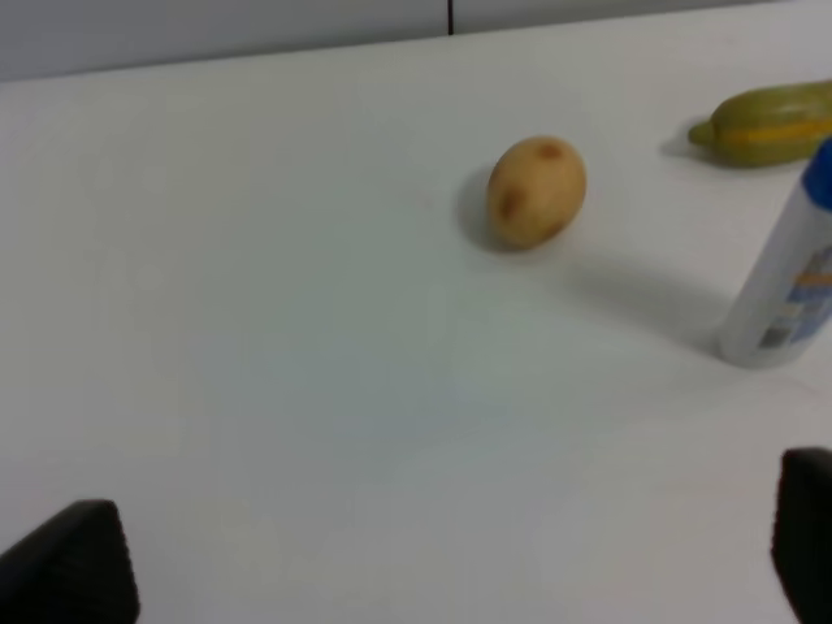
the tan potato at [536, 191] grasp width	5.8 cm
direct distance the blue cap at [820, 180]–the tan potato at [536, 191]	16.9 cm
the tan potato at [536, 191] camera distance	45.1 cm
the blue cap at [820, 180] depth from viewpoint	30.7 cm
